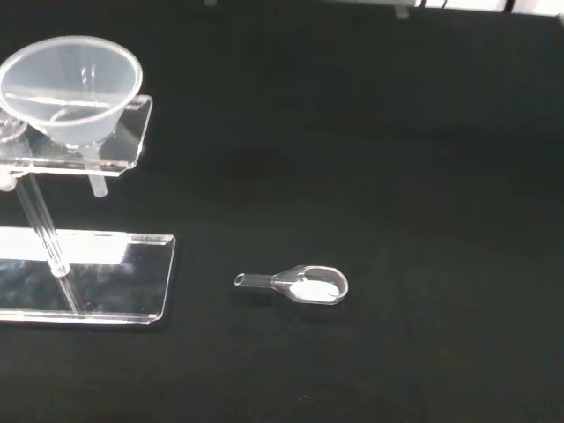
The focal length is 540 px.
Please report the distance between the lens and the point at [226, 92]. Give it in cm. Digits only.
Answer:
71.5
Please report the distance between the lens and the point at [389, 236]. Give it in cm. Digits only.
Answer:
56.9
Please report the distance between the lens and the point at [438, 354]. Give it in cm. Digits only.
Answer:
48.2
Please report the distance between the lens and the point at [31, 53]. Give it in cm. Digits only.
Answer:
36.4
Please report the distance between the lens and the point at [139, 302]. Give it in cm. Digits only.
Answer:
49.4
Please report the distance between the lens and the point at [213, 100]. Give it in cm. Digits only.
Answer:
70.2
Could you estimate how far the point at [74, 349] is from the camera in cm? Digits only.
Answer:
46.1
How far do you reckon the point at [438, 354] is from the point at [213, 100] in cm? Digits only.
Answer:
41.8
